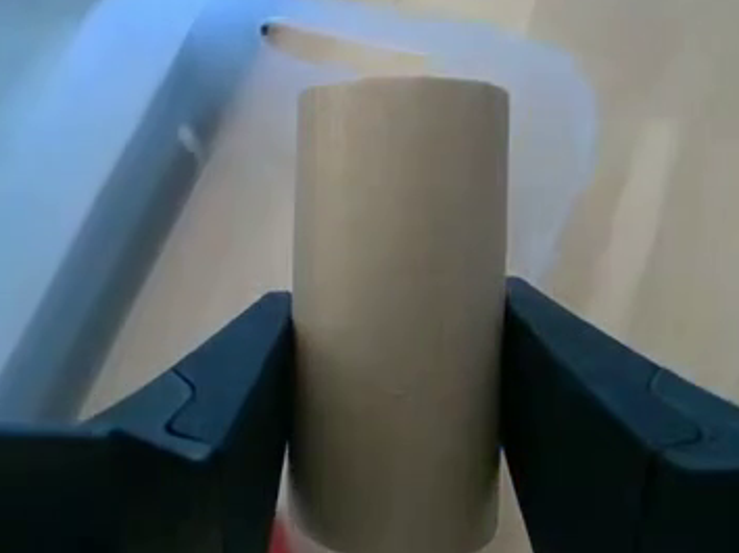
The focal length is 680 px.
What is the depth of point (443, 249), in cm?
8.5
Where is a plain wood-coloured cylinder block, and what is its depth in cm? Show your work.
Position in the image: (399, 320)
Edges: (295, 317), (500, 322)
Size in pixels = √((500 − 295)² + (322 − 317)²) = 205 px
Physical size ≈ 2.7 cm
Distance from the camera = focal length × physical size / size in pixels = 680 × 2.7 / 205 = 9.0 cm
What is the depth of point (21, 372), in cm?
21.7
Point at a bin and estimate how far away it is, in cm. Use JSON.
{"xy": [149, 195], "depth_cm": 24.3}
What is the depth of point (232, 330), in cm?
8.4
